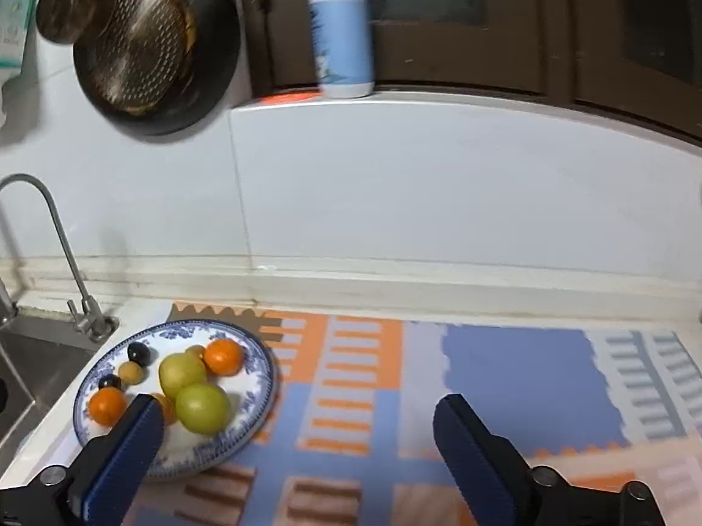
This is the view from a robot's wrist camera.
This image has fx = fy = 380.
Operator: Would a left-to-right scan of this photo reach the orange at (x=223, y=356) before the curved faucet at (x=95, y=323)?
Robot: no
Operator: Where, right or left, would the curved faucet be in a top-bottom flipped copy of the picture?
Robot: left
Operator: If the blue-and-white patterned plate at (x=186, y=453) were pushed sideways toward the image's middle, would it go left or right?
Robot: right
